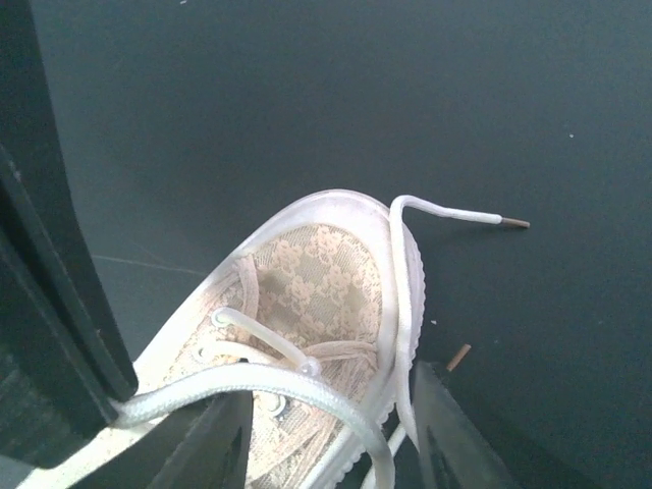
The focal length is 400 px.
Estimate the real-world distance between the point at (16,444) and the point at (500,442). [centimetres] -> I'd say 7.3 cm.
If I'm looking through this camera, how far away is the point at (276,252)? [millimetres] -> Roughly 175 mm.
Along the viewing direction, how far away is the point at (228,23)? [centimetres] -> The depth is 32.8 cm.
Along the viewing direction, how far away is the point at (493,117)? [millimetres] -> It's roughly 274 mm from the lens.
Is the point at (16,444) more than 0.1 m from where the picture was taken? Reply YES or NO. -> NO
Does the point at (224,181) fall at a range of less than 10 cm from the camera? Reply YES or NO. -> NO
